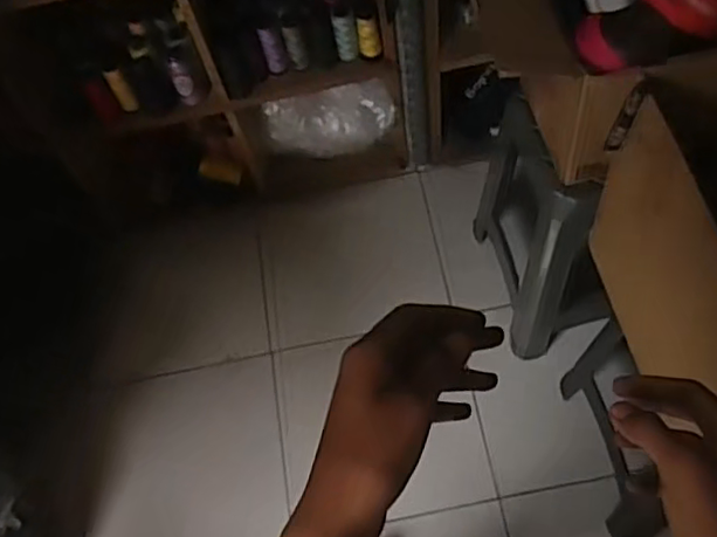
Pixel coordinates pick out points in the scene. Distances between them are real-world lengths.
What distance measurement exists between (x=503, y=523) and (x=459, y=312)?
3.413 ft

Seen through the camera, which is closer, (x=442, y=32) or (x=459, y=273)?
(x=442, y=32)

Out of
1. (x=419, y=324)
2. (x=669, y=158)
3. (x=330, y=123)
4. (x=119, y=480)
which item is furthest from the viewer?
(x=330, y=123)

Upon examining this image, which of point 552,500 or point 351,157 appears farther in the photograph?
point 351,157

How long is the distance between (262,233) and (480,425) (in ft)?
2.216

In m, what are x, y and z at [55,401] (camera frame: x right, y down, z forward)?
(-0.558, 0.249, 1.372)

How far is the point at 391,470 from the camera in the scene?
32.7 centimetres

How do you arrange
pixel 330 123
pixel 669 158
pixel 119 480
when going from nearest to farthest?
pixel 669 158 → pixel 119 480 → pixel 330 123

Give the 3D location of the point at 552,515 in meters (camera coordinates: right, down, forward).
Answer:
(0.358, 0.455, 1.288)

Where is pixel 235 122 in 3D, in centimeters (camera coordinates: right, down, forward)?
(-25.1, -30.0, 154.2)

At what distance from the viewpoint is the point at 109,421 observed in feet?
4.753

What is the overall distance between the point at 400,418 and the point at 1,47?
126.7cm

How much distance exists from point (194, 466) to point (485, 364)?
64.6 centimetres

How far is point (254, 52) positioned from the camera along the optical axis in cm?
141.1

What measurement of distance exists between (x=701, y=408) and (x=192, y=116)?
1.304 meters

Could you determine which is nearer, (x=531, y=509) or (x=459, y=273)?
(x=531, y=509)

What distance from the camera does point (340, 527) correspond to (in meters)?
0.314

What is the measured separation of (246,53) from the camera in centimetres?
140.5

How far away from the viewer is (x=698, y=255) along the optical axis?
0.714 meters

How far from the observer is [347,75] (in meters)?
1.474

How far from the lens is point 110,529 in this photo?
141.6 centimetres

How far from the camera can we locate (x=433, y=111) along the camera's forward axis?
1584 mm

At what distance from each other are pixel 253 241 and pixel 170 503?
597mm
